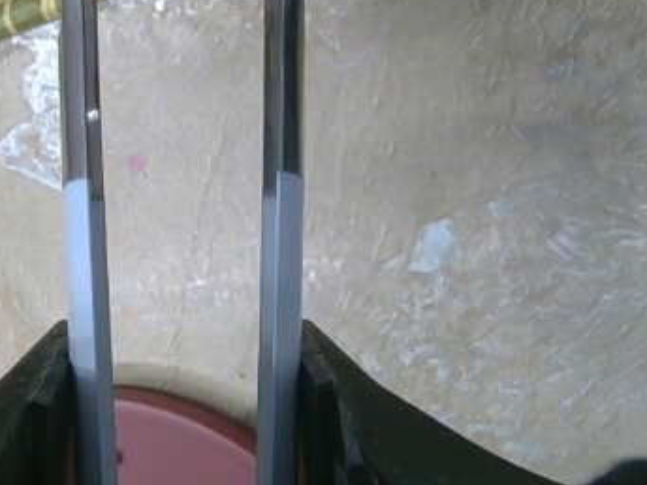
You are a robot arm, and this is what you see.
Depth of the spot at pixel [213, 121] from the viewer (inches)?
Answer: Depth: 8.3 inches.
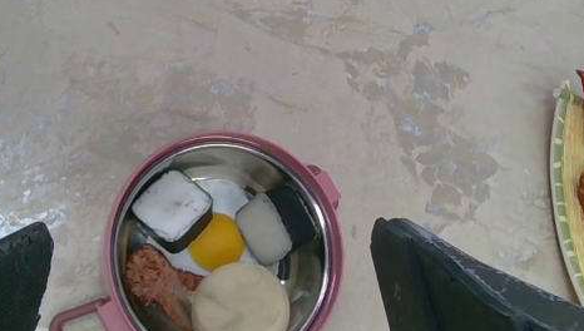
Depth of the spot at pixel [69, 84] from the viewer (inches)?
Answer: Depth: 14.5 inches.
